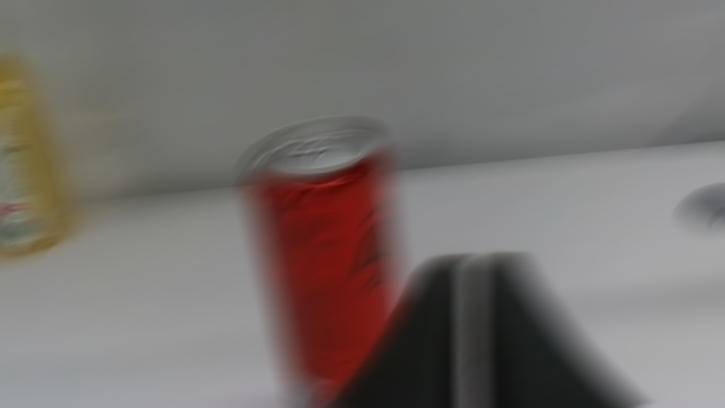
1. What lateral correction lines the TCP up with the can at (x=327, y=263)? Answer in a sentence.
The side-to-side move that centers the gripper on the can at (x=327, y=263) is 2.1 in left.
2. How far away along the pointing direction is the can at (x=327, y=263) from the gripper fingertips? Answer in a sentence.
The forward offset of the can at (x=327, y=263) from the gripper's fingertips along the gripper's axis is 6.0 in.
